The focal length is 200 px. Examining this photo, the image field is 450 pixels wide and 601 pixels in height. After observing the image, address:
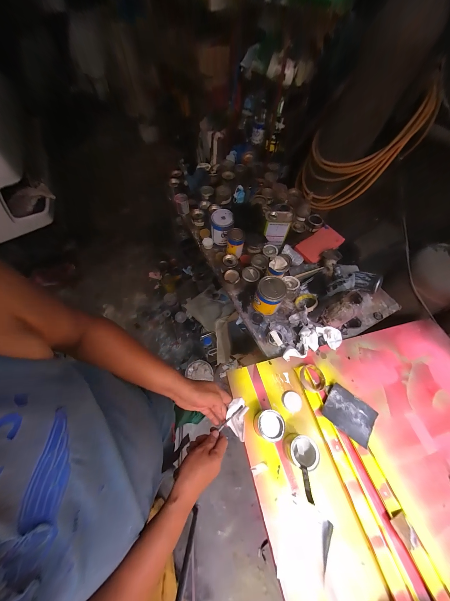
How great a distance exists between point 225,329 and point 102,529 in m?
0.927

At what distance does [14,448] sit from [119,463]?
130 millimetres

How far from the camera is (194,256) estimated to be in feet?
6.272

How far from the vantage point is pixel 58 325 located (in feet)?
0.939

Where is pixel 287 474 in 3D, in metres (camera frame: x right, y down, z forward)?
(0.167, 0.464, 0.526)

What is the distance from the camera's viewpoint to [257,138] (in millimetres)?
1211

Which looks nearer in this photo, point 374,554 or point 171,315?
point 374,554

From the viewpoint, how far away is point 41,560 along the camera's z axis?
0.611 ft

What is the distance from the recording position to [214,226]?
0.841 metres

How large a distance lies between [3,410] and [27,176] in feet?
5.415

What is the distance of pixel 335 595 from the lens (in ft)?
1.389

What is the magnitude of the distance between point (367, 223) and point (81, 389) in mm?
1417

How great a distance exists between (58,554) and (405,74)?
54.84 inches

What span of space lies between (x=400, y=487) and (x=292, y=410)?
0.309 meters

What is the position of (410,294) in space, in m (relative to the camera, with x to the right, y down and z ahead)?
(0.758, -0.024, 0.804)

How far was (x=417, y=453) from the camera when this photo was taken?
1.832 feet

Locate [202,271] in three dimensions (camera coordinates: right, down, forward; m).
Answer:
(-0.183, -0.230, 1.563)

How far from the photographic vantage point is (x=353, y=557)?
1.482 ft

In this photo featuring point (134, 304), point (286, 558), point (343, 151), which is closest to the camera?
point (286, 558)

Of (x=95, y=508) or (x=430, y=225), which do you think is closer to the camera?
(x=95, y=508)

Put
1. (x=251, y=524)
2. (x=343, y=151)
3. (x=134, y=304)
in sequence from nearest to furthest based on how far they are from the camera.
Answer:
(x=343, y=151) < (x=251, y=524) < (x=134, y=304)

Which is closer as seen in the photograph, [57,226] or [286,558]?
[286,558]

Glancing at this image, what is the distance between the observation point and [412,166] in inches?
33.85
